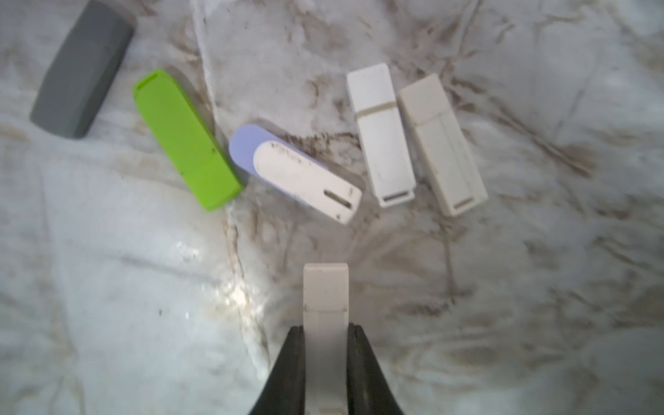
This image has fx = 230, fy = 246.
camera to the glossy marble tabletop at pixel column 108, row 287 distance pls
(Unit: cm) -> 10.5 cm
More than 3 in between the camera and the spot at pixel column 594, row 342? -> Yes
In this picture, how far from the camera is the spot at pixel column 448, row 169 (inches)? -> 3.9 in
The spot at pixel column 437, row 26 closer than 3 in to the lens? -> No
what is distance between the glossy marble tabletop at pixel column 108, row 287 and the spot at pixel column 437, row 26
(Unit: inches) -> 7.2 in
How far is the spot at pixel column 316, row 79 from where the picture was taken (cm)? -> 10.3 cm
